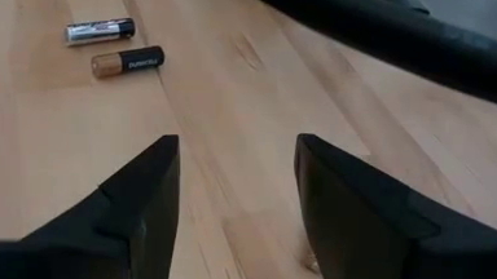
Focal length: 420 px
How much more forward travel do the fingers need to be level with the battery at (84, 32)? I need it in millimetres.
About 182 millimetres.

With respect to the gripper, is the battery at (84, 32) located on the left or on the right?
Confirmed: left.

